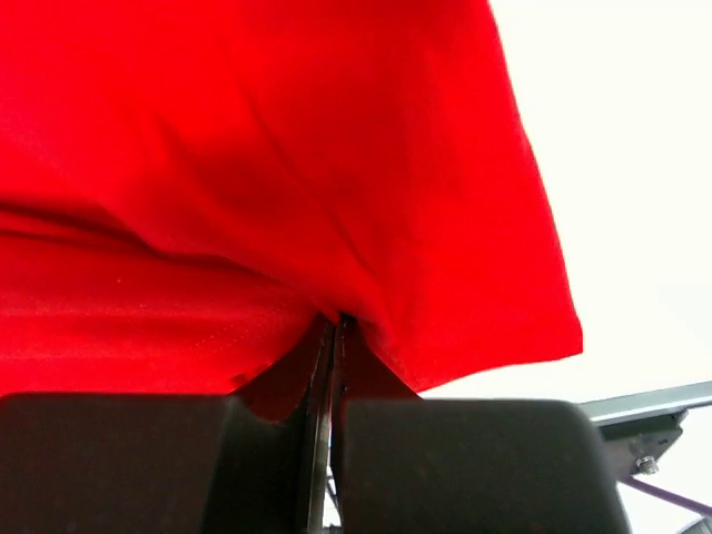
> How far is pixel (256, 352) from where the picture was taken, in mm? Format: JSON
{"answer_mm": 147}
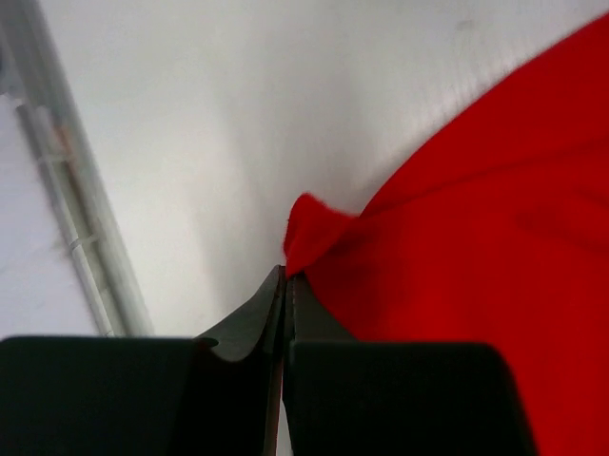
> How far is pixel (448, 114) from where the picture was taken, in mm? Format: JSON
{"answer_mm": 158}
